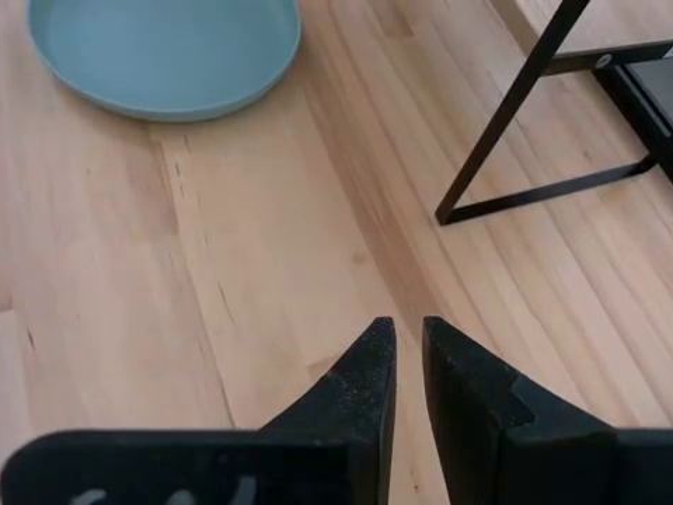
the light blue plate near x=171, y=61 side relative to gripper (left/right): Left
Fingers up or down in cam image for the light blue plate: Up
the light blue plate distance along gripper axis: 26.0 centimetres
